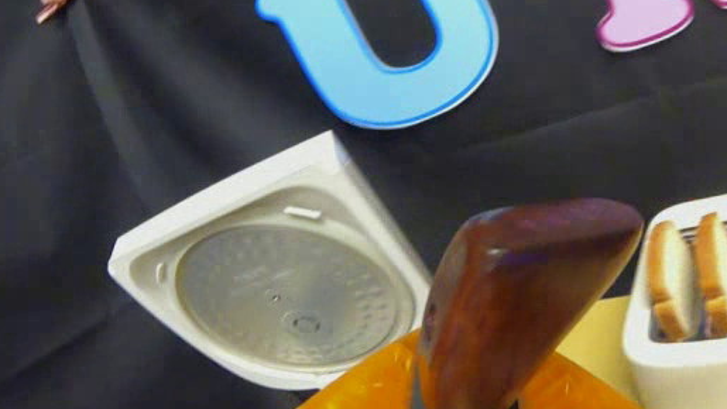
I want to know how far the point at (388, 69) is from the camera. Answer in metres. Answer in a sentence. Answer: In camera coordinates, the point at (388, 69) has a depth of 0.56 m.
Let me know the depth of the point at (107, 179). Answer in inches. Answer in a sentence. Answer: Along the camera's viewing axis, the point at (107, 179) is 31 in out.
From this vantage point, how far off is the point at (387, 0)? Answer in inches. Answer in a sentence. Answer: Relative to the camera, the point at (387, 0) sits at a depth of 20 in.
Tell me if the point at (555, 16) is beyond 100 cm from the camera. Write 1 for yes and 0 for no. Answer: 0
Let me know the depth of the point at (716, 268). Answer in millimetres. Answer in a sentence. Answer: From where the picture was taken, the point at (716, 268) is about 244 mm away.
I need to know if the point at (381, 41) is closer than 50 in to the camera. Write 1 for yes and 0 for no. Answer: 1
